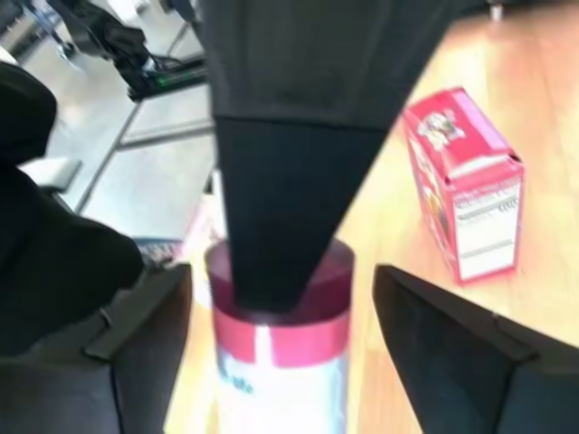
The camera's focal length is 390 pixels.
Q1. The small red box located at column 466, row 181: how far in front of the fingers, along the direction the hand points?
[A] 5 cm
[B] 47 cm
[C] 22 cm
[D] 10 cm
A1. [D]

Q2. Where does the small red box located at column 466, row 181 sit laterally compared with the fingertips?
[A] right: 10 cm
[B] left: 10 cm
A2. [A]

